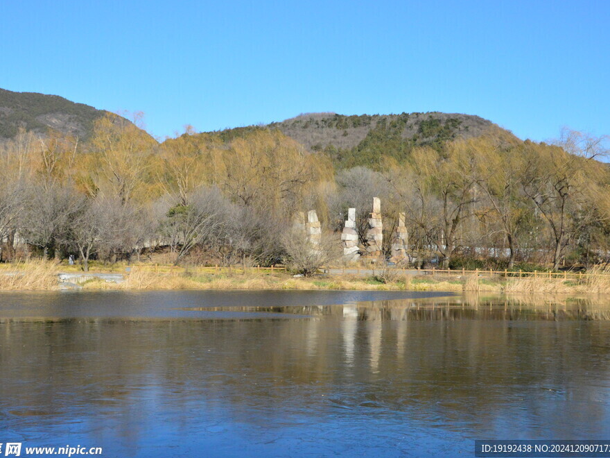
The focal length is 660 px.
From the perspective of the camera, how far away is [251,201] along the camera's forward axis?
2167 inches

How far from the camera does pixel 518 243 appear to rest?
185 ft

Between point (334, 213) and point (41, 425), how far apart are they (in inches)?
2226

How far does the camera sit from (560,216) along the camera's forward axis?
172 feet

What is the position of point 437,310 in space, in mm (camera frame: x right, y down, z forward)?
(5265, 3247, 26257)

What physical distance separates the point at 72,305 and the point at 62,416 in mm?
16334

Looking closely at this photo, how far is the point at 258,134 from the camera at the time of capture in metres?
63.4

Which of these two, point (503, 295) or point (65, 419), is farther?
point (503, 295)

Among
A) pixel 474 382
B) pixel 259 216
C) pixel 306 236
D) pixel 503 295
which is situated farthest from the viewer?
pixel 259 216

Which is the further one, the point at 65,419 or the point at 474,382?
the point at 474,382

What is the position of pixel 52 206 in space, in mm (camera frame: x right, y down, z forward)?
(-17273, -1540, 45278)

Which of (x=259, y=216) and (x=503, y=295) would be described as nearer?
(x=503, y=295)

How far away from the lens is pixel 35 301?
84.4ft

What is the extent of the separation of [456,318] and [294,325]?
641 centimetres

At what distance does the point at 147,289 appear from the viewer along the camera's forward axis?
33.2m

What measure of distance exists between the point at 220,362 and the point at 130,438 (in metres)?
5.30

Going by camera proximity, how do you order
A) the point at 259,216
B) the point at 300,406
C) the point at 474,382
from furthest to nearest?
the point at 259,216, the point at 474,382, the point at 300,406

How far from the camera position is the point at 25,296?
27.6m

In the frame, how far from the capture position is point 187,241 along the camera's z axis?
158 ft

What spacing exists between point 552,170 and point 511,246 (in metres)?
6.33

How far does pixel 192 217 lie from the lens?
1911 inches

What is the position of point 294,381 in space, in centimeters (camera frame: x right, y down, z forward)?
(-18, 274, 1186)

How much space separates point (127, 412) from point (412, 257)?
4827 centimetres
